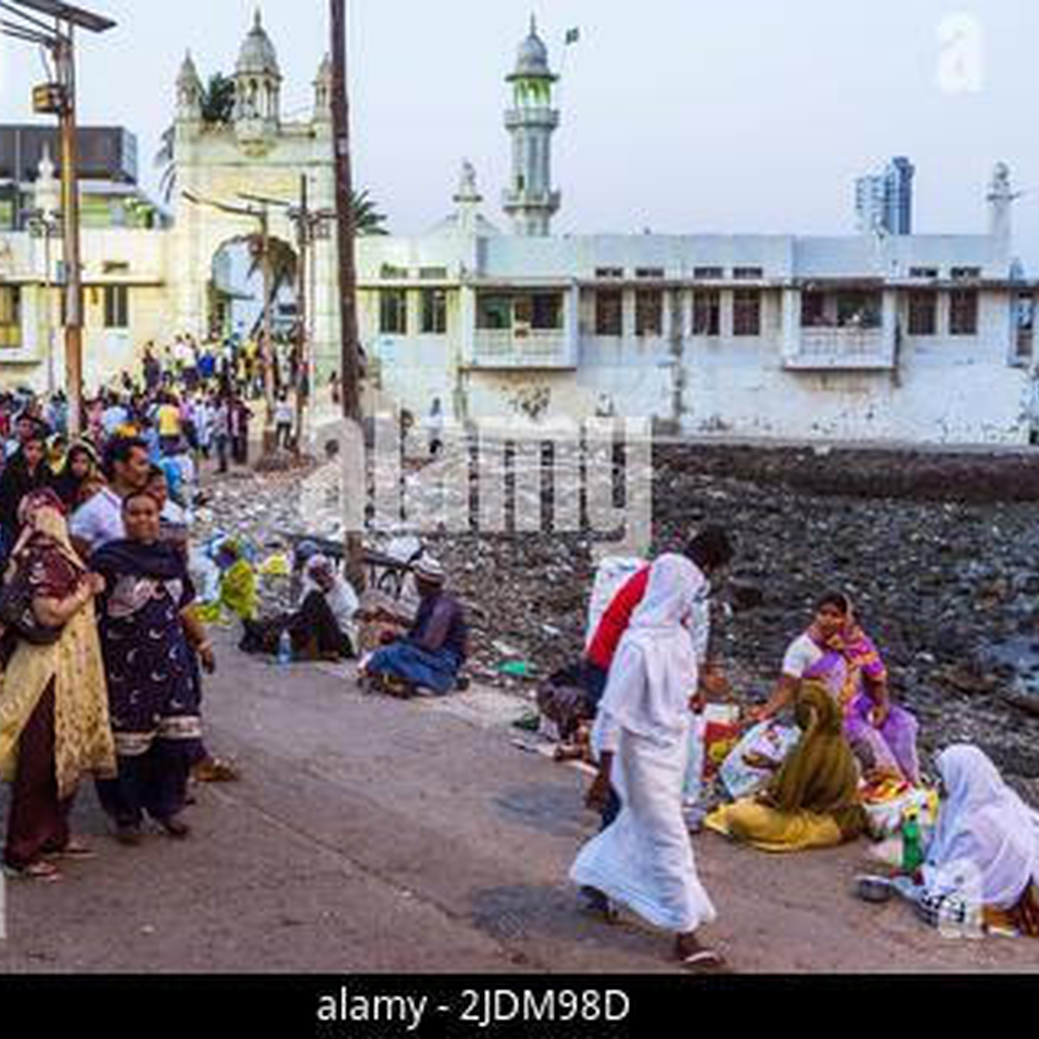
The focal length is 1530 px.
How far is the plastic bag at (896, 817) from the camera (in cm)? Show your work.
Endpoints: (867, 818), (939, 802)
True span ≈ 35.3 cm
Span in the image = √((939 - 867)² + (818 - 802)²) = 74 px
Distance from the camera = focal length · true span / span in the image = 1530 · 35.3 / 74 = 729.9 cm
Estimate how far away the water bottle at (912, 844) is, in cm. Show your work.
Endpoints: (913, 814), (912, 873)
True span ≈ 26.8 cm
Span in the image = √((913 - 912)² + (873 - 814)²) = 59 px
Distance from the camera = focal length · true span / span in the image = 1530 · 26.8 / 59 = 695.0 cm
